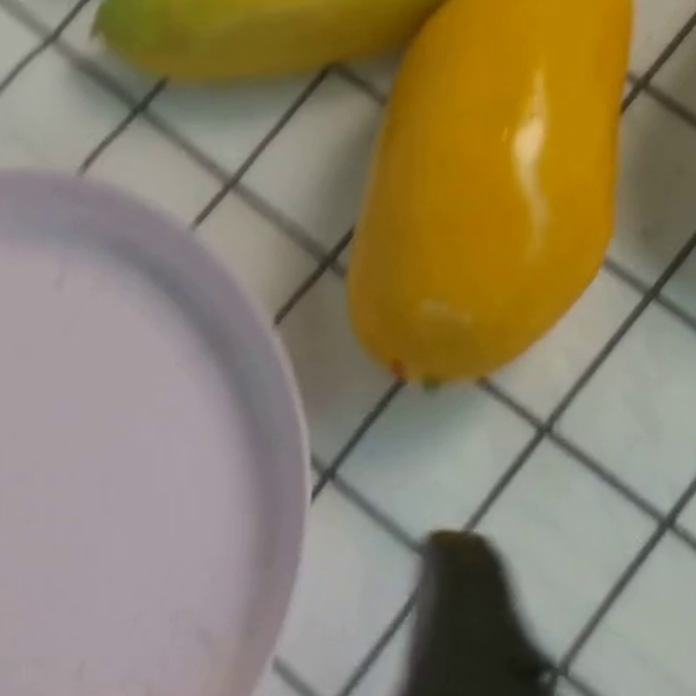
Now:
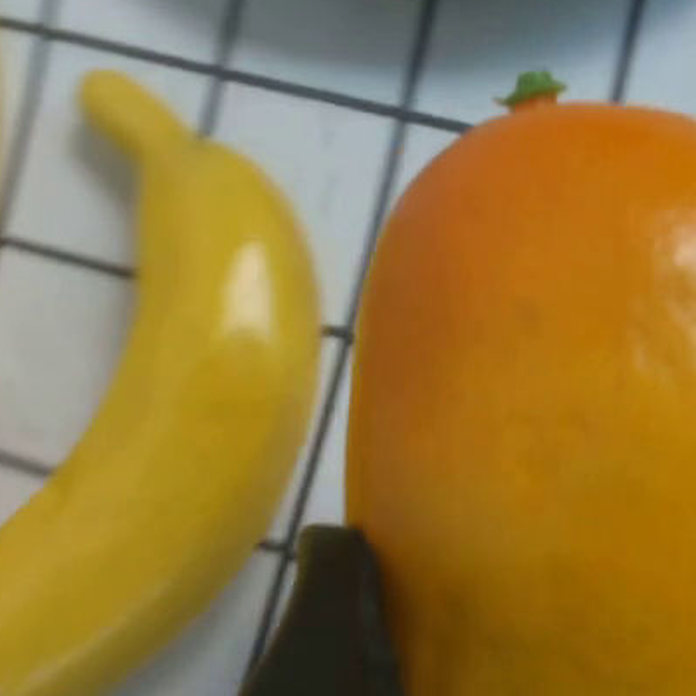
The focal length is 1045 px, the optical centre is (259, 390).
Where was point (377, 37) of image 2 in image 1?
out of view
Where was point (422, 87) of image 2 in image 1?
out of view
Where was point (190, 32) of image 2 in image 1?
out of view
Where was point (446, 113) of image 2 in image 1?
out of view
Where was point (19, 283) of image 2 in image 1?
out of view
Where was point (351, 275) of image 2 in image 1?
out of view
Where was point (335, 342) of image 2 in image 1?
out of view
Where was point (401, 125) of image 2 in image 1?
out of view
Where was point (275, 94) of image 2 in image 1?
out of view
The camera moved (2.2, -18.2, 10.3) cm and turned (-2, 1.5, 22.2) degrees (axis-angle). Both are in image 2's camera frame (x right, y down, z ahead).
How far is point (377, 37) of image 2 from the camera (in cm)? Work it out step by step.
In image 1: out of view, so can't triangulate
Estimated depth ≈ 20.0 cm
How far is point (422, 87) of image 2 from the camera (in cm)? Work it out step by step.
In image 1: out of view, so can't triangulate
Estimated depth ≈ 20.1 cm
